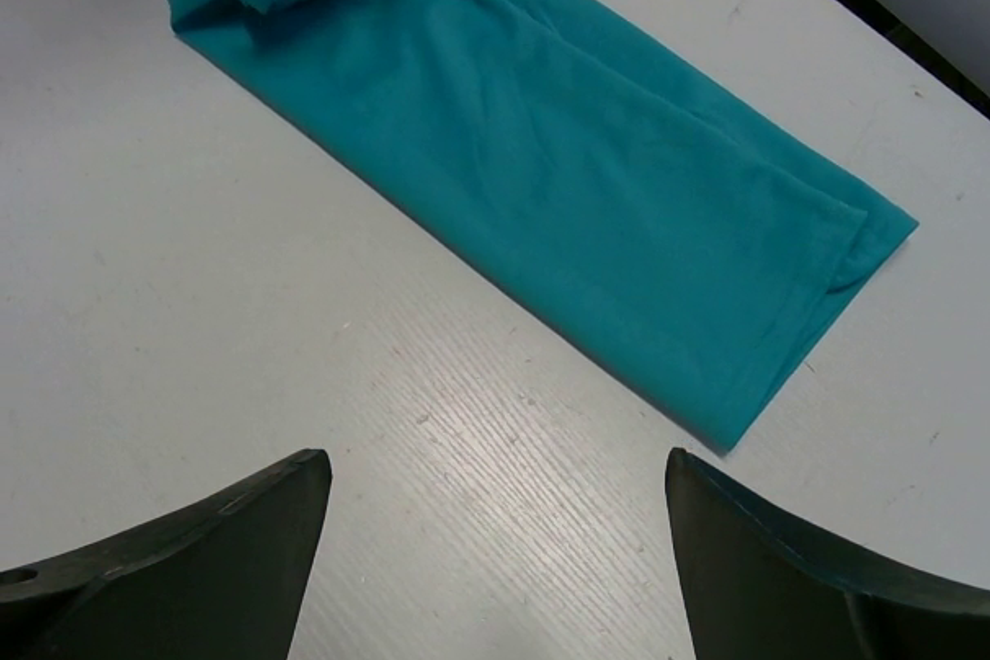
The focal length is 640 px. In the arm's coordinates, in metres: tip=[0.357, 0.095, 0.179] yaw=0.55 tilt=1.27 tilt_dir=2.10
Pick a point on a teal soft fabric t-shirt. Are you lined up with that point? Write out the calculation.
Teal soft fabric t-shirt: pixel (618, 191)
Spot straight below the gripper: (481, 561)
Gap right in the picture ≈ 0.073 m
Gap up in the picture ≈ 0.210 m
Picture right, in the arm's axes = (cos(yaw), sin(yaw)) = (cos(0.55), sin(0.55)) = (0.853, 0.523)
Picture up, in the arm's axes = (-sin(yaw), cos(yaw)) = (-0.523, 0.853)
Move = gap right · picture right + gap up · picture up = 0.073 · (0.853, 0.523) + 0.210 · (-0.523, 0.853) = (-0.048, 0.217) m
Goal = tip + move = (0.357, 0.095) + (-0.048, 0.217) = (0.309, 0.312) m
Length of the move = √((-0.048)² + 0.217²) = 0.222 m
Lined up (within 0.02 m)? 0.222 ≥ 0.02, so no
